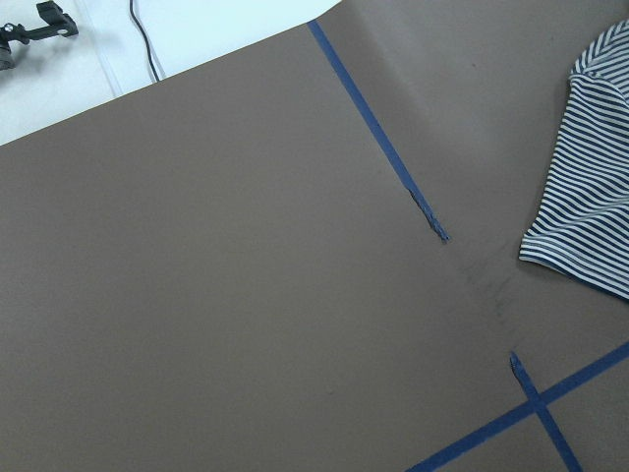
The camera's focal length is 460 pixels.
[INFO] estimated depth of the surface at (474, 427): 0.357 m
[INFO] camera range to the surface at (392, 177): 0.414 m
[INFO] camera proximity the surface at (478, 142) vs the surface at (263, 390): the surface at (263, 390)
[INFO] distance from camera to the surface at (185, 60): 0.552 m
